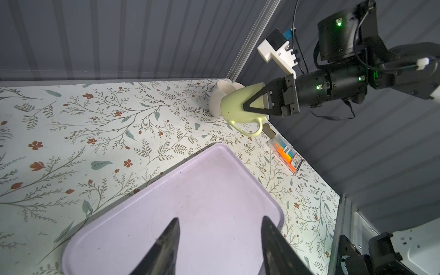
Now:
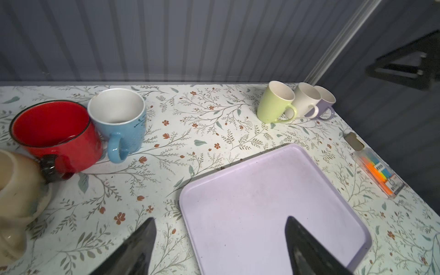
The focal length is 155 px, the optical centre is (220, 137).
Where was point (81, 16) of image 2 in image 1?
out of view
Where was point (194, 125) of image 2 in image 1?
[91, 141]
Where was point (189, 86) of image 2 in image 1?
[80, 87]
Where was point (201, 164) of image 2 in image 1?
[103, 193]
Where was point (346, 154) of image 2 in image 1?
[263, 143]
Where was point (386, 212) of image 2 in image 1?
[292, 187]
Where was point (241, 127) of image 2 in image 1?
[161, 133]
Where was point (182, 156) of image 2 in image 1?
[70, 190]
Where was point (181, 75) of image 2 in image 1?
[66, 70]
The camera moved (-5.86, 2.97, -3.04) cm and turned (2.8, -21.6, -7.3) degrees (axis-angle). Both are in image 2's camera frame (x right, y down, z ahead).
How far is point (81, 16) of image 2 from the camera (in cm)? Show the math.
Same point in image 1: out of view, so can't triangulate
Depth: about 33.2 cm
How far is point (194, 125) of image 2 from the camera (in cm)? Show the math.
Same point in image 1: (91, 141)
Lens distortion: small
Without the rotation = (91, 141) rotated by (-2.8, 21.6, 7.3) degrees = (169, 137)
Disparity in x = 169 - 194 = -25 px
Pixels from centre = 169 - 220 = -51 px
Depth = (focal length * move right - pixels from centre * move ahead) / disparity = (155 * (-5.86) - (-51) * (-3.04)) / (-25) = (-908.3 - 155.04) / (-25) = -1063.34 / (-25) = 42.5 cm
